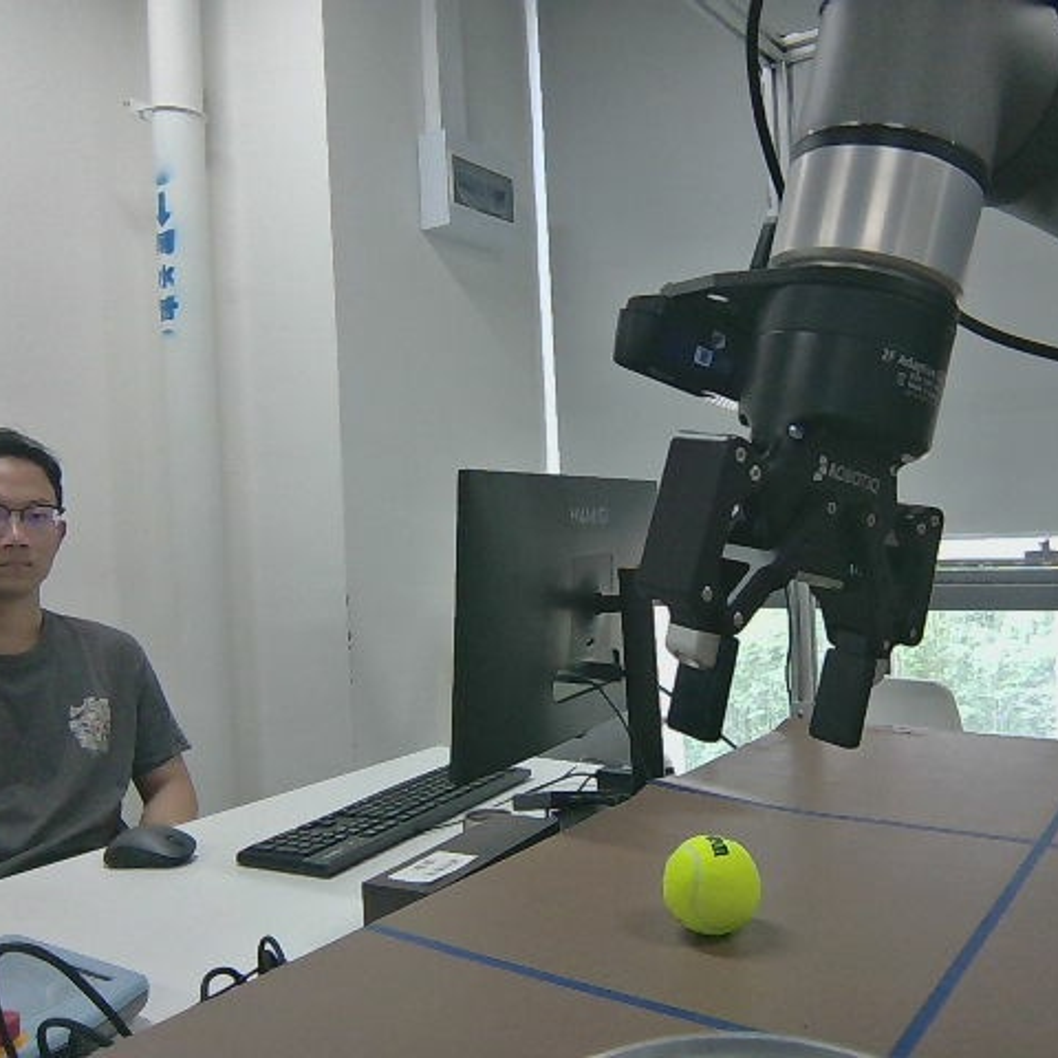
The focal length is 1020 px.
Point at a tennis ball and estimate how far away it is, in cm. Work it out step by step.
Position in the image: (713, 887)
Edges: (710, 836), (710, 935)
Span in the image = 935 - 836 = 99 px
Physical span ~ 6.6 cm
Distance from the camera = focal length * physical span / span in the image = 1020 * 6.6 / 99 = 68.0 cm
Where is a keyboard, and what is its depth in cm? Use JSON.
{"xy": [349, 836], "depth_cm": 123.9}
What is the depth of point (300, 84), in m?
2.354
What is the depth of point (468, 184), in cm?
265.1
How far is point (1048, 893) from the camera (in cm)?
77.1
